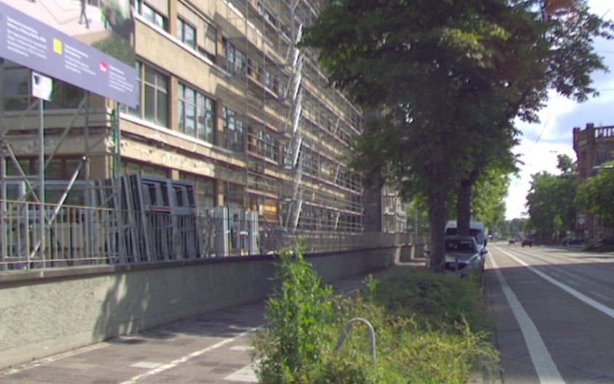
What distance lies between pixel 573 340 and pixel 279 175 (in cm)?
3898

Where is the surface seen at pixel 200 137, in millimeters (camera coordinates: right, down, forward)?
(-5733, -2858, 39807)

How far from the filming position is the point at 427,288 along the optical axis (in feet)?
36.6

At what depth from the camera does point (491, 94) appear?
14662mm

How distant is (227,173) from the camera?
40.6 m

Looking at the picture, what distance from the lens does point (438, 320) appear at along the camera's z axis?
30.6 feet

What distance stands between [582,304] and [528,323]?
457cm

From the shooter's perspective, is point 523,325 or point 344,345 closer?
point 344,345

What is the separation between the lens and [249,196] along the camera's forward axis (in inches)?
1545

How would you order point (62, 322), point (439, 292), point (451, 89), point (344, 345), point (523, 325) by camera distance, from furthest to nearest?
1. point (451, 89)
2. point (523, 325)
3. point (439, 292)
4. point (62, 322)
5. point (344, 345)

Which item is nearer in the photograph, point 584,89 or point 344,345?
point 344,345

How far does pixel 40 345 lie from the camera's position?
26.6 feet

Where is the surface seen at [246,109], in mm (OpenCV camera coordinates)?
(-3550, -4747, 43800)

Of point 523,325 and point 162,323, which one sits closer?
point 162,323

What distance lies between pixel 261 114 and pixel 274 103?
3.40 ft

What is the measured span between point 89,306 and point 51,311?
0.83m

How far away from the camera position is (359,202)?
258 feet

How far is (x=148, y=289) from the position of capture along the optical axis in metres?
10.7

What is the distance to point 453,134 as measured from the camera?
52.5ft

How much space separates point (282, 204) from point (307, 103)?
516 inches

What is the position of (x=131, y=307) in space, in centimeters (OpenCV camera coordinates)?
(-245, 158, 1019)

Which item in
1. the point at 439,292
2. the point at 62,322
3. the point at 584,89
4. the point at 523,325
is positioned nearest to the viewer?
the point at 62,322

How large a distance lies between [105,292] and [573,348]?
6159 mm
